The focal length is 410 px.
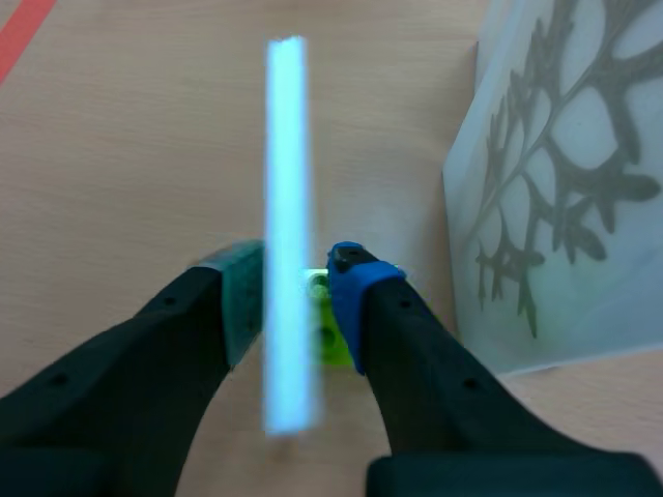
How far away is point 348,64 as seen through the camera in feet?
0.697

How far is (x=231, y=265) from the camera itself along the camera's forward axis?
0.331 feet

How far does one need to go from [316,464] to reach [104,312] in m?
0.101

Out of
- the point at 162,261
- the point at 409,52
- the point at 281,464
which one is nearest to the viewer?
the point at 281,464

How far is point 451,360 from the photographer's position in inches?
2.71

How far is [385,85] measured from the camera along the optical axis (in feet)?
0.679

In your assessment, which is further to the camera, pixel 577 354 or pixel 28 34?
pixel 28 34

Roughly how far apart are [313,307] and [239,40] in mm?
167

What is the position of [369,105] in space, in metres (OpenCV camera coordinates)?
(0.016, -0.071, 0.202)

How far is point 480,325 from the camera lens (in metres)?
0.132

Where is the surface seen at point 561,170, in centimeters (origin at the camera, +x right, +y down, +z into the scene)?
(4.6, -1.6, 8.3)

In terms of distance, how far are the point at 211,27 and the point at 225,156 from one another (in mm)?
89

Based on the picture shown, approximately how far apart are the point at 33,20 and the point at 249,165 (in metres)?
0.163

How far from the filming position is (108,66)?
21.2 cm

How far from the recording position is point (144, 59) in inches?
8.43

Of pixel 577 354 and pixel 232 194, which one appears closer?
pixel 577 354

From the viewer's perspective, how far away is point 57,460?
1.86 inches

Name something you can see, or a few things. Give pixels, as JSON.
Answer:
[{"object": "card", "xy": [289, 207]}]
